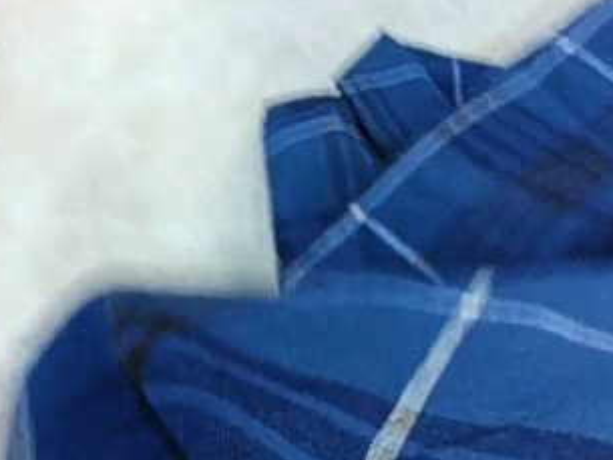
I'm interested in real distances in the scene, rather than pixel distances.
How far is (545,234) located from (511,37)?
0.189 metres

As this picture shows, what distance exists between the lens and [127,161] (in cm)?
33.9

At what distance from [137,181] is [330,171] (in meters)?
0.102

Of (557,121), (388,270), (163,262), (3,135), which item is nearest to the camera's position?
(388,270)

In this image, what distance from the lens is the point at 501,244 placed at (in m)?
0.253

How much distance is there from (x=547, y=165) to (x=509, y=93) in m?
0.042

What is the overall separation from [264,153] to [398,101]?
7.3cm

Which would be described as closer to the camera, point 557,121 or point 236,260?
point 557,121

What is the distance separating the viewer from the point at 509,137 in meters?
0.280

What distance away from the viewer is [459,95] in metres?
0.344

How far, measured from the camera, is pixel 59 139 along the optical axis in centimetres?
34.4

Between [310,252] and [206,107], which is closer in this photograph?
[310,252]

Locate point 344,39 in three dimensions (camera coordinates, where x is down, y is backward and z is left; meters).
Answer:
(-0.110, -0.385, -0.022)

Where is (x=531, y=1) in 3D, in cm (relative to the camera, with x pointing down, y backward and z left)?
(-14.9, -41.1, -14.6)

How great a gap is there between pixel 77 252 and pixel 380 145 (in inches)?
5.96

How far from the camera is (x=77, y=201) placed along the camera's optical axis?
0.327 m

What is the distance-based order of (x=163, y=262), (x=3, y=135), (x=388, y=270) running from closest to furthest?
(x=388, y=270) → (x=163, y=262) → (x=3, y=135)

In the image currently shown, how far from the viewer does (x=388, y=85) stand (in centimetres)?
33.5

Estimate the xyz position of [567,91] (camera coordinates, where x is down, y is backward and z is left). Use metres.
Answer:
(-0.062, -0.285, -0.116)

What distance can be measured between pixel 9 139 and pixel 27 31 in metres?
0.082

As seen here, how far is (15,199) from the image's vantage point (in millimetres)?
326

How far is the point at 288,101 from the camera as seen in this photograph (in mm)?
361

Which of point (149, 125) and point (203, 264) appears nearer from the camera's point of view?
point (203, 264)
